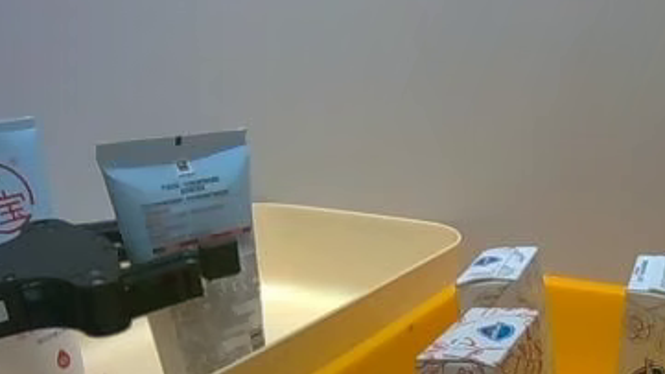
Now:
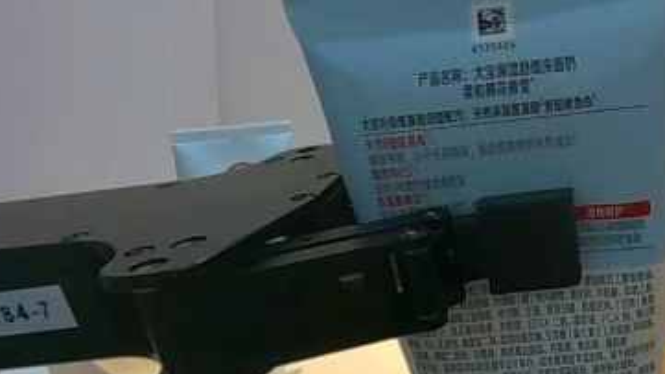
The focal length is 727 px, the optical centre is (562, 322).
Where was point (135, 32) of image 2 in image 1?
out of view
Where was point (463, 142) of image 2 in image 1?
moved
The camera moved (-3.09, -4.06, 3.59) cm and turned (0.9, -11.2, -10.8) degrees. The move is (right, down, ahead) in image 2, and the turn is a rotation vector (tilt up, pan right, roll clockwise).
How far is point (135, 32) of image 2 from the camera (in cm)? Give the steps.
Match in image 1: out of view, so can't triangulate
Depth by eye ≈ 70.3 cm
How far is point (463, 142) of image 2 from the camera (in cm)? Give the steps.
Match in image 1: it moved, so can't triangulate
Depth by eye ≈ 14.3 cm
